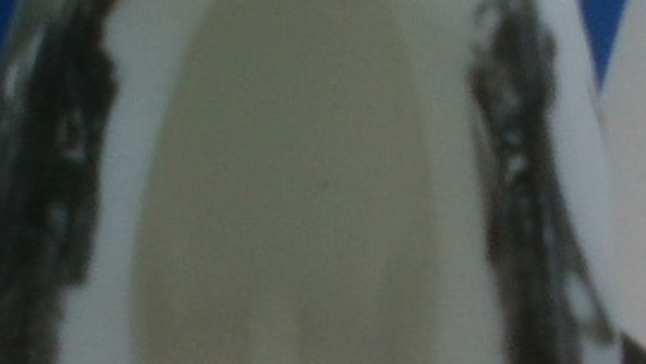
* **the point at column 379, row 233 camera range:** 100 millimetres
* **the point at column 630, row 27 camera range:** 163 millimetres
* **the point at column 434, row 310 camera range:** 95 millimetres
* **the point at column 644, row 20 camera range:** 162 millimetres
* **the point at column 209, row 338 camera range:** 103 millimetres
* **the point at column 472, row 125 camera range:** 87 millimetres
